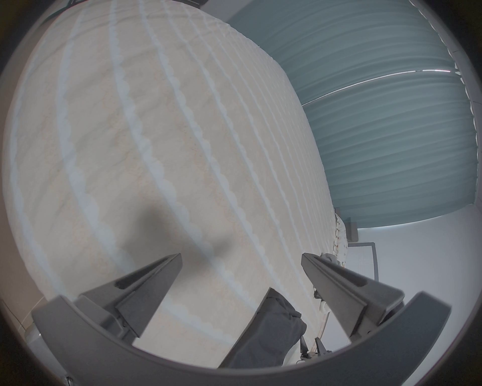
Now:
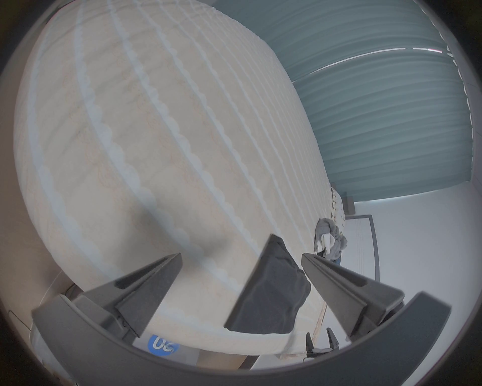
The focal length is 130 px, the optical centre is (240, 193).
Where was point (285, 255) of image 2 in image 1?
[283, 309]
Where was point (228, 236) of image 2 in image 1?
[227, 300]
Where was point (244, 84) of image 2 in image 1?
[255, 119]
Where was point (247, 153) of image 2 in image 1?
[253, 208]
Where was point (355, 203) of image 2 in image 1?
[359, 230]
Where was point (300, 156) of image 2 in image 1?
[307, 192]
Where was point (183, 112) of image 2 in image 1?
[182, 170]
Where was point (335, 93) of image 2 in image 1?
[343, 118]
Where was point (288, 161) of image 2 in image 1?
[295, 202]
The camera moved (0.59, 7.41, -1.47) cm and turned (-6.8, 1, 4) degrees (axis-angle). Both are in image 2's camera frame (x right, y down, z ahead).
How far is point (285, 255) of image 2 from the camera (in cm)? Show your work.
Same point in image 1: (283, 309)
Lens distortion: too large to triangulate
Depth by eye ≈ 23.9 cm
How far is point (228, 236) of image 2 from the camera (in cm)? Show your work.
Same point in image 1: (227, 300)
Lens distortion: too large to triangulate
Depth by eye ≈ 18.8 cm
